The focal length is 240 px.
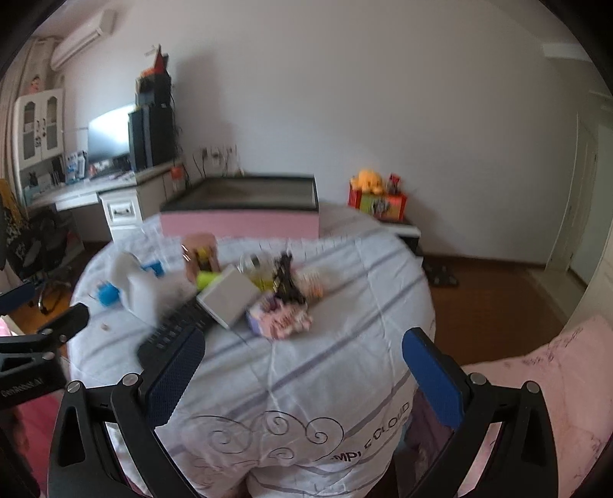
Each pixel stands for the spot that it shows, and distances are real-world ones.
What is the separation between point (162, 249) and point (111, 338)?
7.50 inches

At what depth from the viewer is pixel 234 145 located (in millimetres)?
1302

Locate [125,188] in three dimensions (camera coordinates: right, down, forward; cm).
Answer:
(-86.8, -36.4, 88.5)

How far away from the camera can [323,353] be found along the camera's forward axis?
7.63 inches

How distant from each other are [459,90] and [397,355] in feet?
5.997

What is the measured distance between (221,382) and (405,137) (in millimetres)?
1593

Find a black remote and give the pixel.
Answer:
[172, 333]

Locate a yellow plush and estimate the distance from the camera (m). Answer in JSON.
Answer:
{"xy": [368, 181], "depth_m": 1.237}

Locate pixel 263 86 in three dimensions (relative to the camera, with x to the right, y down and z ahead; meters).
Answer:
(-0.230, -1.050, 1.110)

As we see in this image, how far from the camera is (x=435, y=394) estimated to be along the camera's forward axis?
0.068 meters

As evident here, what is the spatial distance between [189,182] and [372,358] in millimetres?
1586

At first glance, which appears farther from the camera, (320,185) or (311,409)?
(320,185)

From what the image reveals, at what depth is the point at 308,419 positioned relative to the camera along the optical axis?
0.476ft

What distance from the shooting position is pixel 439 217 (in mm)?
1535

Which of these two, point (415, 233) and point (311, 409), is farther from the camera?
point (415, 233)

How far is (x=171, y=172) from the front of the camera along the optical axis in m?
1.104

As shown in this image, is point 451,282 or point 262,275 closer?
point 262,275

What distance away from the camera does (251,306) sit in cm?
21.9

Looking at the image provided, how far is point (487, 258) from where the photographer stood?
1711 millimetres
